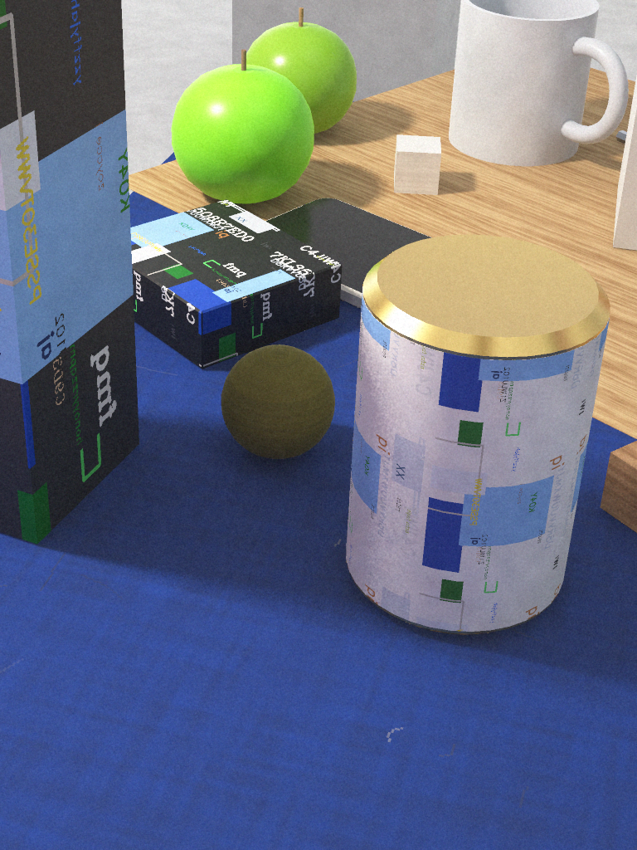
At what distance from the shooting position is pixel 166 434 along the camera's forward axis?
53.1 cm

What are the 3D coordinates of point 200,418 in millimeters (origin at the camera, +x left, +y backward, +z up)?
(47, -541, 2)

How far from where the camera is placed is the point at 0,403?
44.3 centimetres

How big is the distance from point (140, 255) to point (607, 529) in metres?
0.238

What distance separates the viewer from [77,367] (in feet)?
1.523

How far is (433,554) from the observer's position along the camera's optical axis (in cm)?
42.0

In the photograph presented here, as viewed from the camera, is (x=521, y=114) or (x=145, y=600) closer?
(x=145, y=600)

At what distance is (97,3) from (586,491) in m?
0.245

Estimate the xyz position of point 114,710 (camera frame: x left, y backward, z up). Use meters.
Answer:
(0.061, -0.407, -0.085)

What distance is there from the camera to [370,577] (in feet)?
1.450

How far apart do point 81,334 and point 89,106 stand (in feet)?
0.252

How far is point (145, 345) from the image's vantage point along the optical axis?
1.926ft

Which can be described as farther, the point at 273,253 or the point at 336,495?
the point at 273,253

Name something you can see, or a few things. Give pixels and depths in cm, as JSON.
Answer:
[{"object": "can", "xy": [471, 429], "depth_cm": 39.3}, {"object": "mug", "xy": [530, 80], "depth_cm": 74.3}]

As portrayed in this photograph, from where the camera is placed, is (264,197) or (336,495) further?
(264,197)

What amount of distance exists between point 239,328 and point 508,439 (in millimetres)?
205

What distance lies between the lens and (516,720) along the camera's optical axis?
410mm

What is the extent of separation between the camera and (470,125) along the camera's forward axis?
771 millimetres
